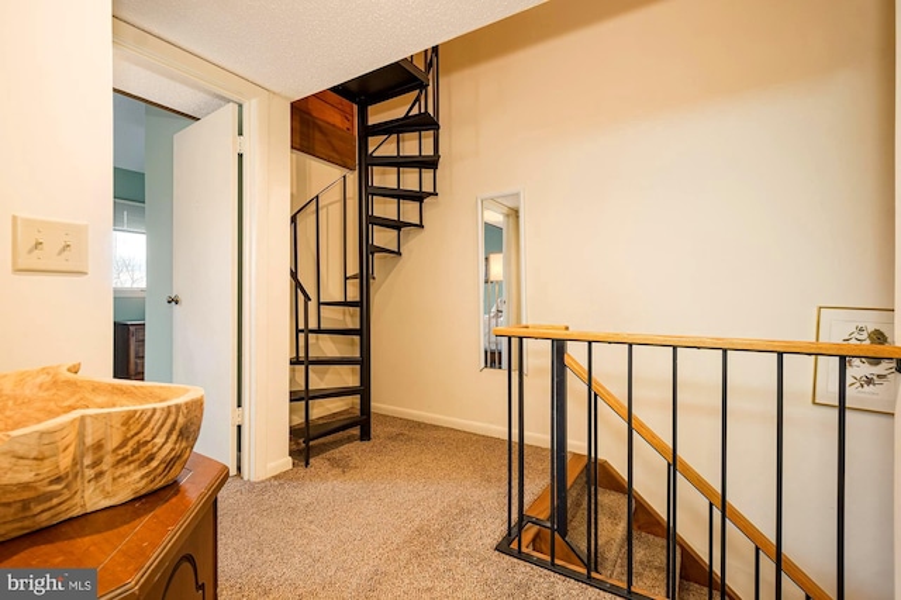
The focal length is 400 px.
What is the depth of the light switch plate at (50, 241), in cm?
99.6
